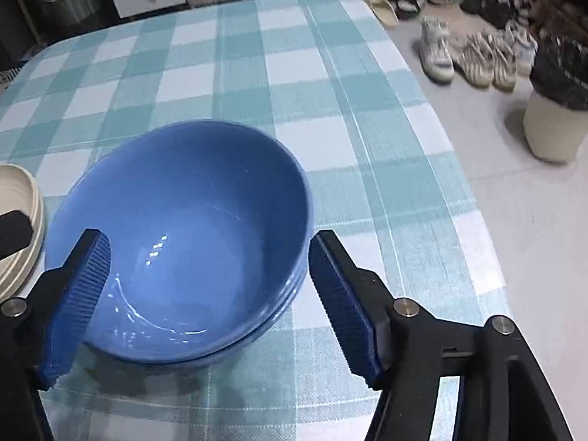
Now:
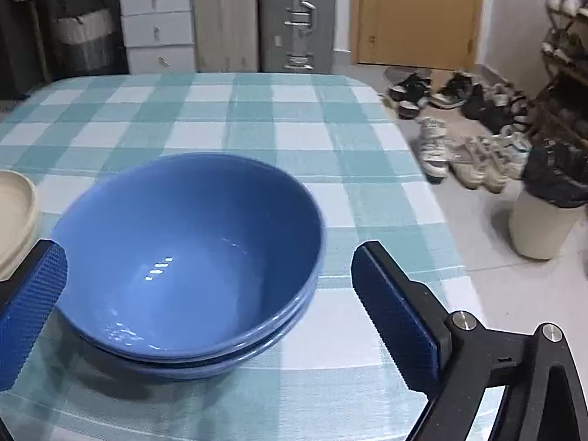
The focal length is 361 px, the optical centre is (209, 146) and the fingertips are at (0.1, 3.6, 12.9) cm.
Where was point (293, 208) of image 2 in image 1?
[278, 170]
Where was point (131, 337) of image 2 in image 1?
[144, 321]
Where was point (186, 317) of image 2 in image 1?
[194, 290]
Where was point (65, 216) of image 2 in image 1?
[66, 201]
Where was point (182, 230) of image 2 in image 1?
[172, 204]
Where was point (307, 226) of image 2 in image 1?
[294, 187]
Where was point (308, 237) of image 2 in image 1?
[297, 199]
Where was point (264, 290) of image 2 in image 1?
[266, 251]
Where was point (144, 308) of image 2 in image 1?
[152, 292]
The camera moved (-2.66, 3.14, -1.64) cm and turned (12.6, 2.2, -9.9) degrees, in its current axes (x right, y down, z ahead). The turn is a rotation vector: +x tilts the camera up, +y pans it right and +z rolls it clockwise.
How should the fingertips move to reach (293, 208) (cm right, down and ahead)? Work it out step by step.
Match in image 1: (278, 170)
Lens distortion: small
Without the rotation = (278, 170) rotated by (-12.6, -2.2, 9.9) degrees = (254, 262)
Disparity in y = 262 - 208 = 54 px
Pixels from centre = 262 - 146 = 116 px
Depth = (focal length · move down - pixels from centre · move ahead) / disparity = (361 · 3.14 - 116 · (-1.64)) / 54 = (1133.54 - (-190.24)) / 54 = 1323.78 / 54 = 24.5 cm
Right of the camera ≈ 5.9 cm
Down from the camera ≈ 4.3 cm
From the fingertips = (right, down, depth) - fingertips = (5.9, 4.3, 24.5) - (0.1, 3.6, 12.9) = (5.8, 0.7, 11.6) cm
If I closed now, would that point be between the fingertips? no
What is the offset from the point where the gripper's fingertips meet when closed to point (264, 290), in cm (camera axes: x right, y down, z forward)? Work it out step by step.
Match in image 1: (266, 251)
Lens distortion: small
Without the rotation = (266, 251) rotated by (-12.6, -2.2, 9.9) degrees = (229, 352)
Disparity in y = 352 - 290 = 62 px
Pixels from centre = 352 - 146 = 206 px
Depth = (focal length · move down - pixels from centre · move ahead) / disparity = (361 · 3.14 - 206 · (-1.64)) / 62 = (1133.54 - (-337.84)) / 62 = 1471.38 / 62 = 23.7 cm
Right of the camera ≈ 3.9 cm
Down from the camera ≈ 10.1 cm
From the fingertips = (right, down, depth) - fingertips = (3.9, 10.1, 23.7) - (0.1, 3.6, 12.9) = (3.8, 6.5, 10.8) cm
If I closed now, would that point be between the fingertips? no
